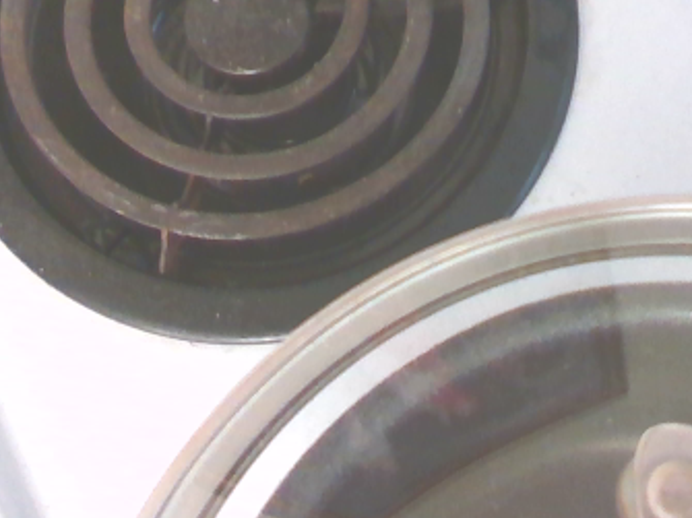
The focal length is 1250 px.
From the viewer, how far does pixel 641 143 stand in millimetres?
348

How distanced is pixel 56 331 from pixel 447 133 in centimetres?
11.9

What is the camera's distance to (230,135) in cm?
35.2

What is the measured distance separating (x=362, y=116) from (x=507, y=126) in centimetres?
4.1

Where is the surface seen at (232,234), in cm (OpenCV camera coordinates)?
(-3.0, -0.7, 34.1)

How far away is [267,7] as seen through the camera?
358 millimetres

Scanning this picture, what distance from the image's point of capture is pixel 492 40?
0.35m

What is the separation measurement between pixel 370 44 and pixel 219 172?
57 mm

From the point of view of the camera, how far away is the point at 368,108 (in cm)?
34.5

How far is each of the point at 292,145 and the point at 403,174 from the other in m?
0.04

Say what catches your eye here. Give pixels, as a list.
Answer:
- knob (678, 496)

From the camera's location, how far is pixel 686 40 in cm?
35.3

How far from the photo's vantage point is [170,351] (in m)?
0.35

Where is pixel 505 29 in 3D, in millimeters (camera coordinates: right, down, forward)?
(45, -66, 354)

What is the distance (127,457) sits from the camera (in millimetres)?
343
